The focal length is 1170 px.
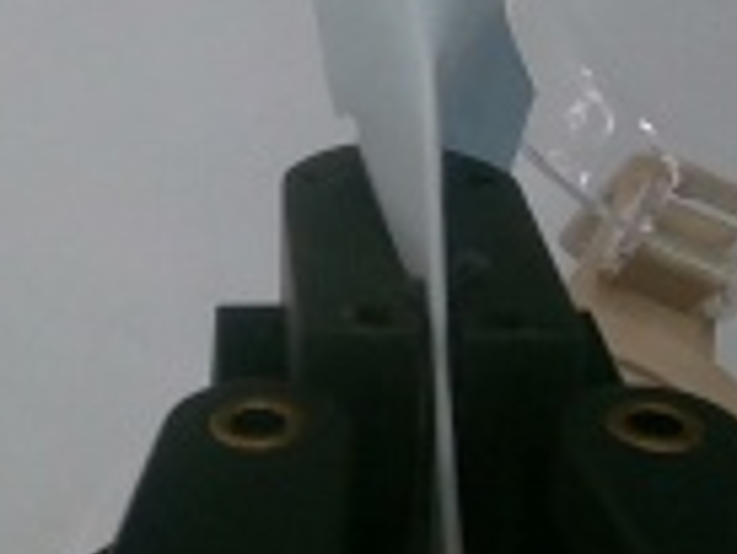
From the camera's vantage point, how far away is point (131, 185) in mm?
252

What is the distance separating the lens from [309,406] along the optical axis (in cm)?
8.1

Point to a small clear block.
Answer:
[696, 217]

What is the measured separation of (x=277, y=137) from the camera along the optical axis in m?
0.257

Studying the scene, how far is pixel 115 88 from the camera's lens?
10.12 inches

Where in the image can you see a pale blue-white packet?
[411,34]

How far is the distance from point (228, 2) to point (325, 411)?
0.199 meters

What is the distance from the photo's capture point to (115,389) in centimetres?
24.1

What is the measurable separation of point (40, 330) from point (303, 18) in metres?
0.091

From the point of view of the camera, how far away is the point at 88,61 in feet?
0.848

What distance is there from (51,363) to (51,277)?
1.9 centimetres

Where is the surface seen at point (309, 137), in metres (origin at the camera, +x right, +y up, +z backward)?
(-0.014, 0.031, -0.257)

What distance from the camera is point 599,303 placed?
5.82 inches

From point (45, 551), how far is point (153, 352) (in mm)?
46

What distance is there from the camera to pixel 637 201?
0.139m

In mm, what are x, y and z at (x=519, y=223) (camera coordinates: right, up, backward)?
(13, 5, -106)
